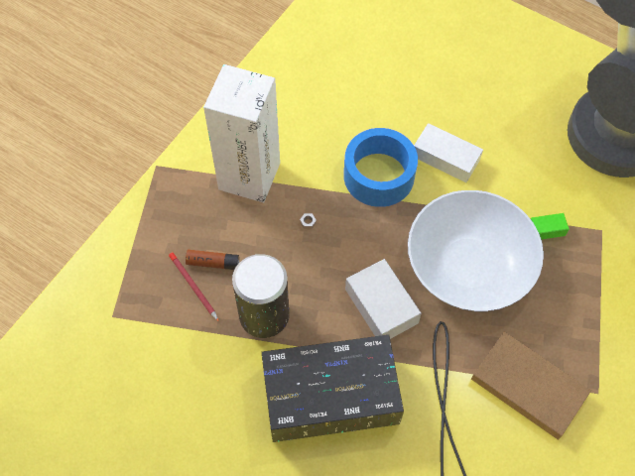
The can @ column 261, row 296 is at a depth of 1.06 metres.
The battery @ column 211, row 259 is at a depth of 1.20 metres.
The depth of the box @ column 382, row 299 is 1.16 metres.
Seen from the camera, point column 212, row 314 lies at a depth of 1.18 metres.
